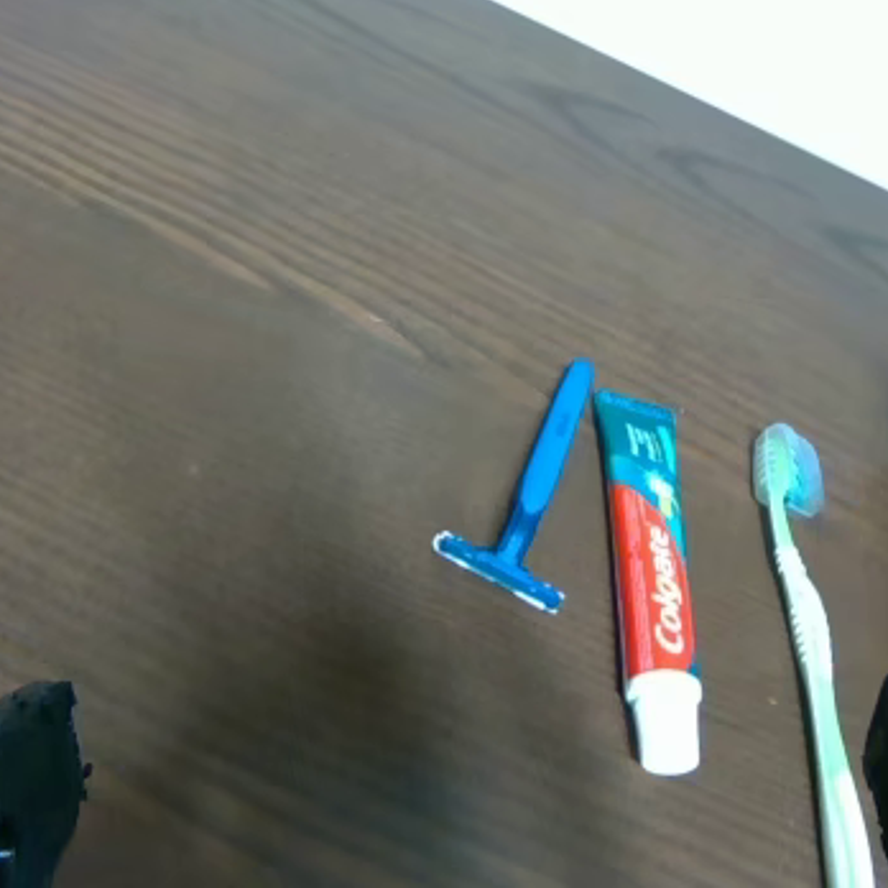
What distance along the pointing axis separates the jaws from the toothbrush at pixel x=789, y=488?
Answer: 21.0 centimeters
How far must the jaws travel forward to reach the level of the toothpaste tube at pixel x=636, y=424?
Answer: 21.4 centimeters
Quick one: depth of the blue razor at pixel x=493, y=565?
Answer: 26.1 centimeters
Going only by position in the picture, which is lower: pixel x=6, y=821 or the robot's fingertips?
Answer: Pixel x=6, y=821
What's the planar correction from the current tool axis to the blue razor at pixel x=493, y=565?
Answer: Right: 1.2 centimeters, down: 8.1 centimeters
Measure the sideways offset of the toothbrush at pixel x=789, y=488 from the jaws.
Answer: Right: 13.0 centimeters
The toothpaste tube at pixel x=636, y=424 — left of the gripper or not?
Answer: No
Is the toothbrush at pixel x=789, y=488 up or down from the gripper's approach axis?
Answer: Down
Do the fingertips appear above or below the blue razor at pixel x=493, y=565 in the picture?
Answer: Below
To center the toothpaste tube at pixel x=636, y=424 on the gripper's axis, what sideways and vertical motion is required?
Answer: Right: 6.8 centimeters, down: 6.5 centimeters
